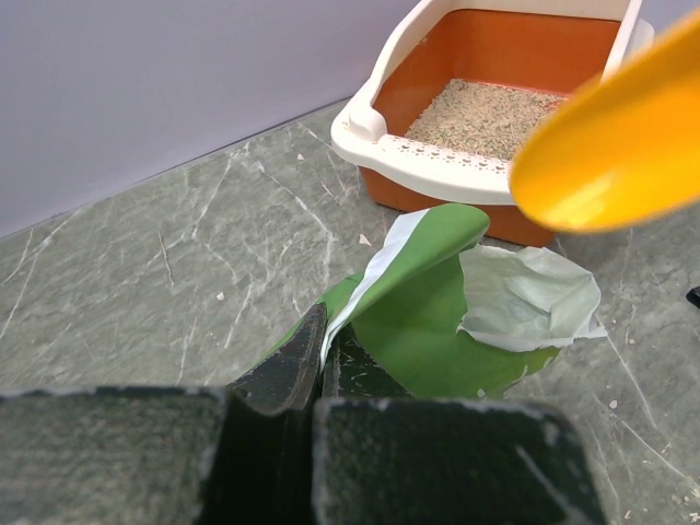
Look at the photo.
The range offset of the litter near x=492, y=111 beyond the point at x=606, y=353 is 23.1 cm.
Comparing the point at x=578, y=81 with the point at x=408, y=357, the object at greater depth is the point at x=578, y=81.
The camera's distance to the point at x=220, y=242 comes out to 54.0 cm.
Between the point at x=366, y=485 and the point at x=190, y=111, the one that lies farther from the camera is the point at x=190, y=111.
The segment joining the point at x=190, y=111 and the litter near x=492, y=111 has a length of 44.4 cm.
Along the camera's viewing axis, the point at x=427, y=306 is 16.0 cm out.
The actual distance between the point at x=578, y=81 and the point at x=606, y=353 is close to 42.4 cm.
